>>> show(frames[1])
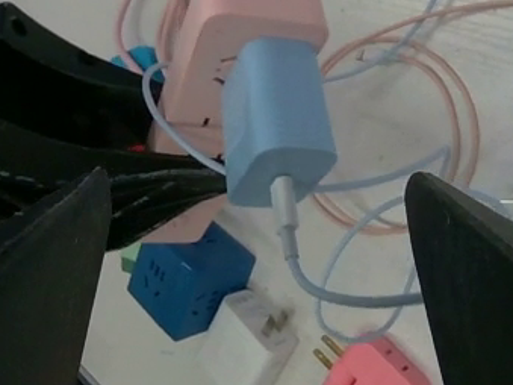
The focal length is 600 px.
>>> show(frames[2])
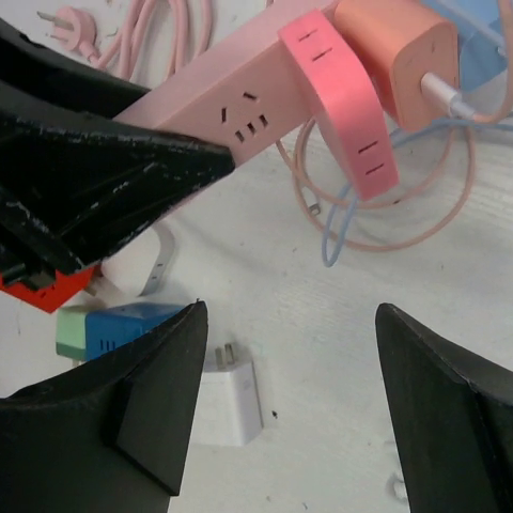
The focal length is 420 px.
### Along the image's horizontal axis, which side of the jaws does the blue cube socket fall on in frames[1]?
left

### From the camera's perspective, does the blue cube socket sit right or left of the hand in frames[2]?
right

